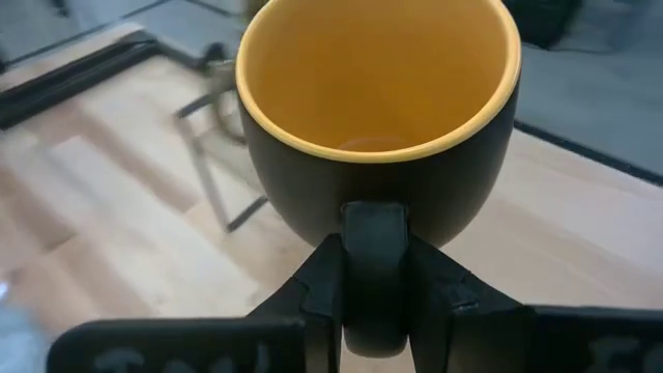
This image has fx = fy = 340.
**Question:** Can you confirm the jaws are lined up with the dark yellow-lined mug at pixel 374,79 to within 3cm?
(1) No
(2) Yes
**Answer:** (1) No

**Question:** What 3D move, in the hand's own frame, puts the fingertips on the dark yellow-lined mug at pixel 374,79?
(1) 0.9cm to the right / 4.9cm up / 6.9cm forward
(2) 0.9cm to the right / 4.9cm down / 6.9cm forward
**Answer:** (1) 0.9cm to the right / 4.9cm up / 6.9cm forward

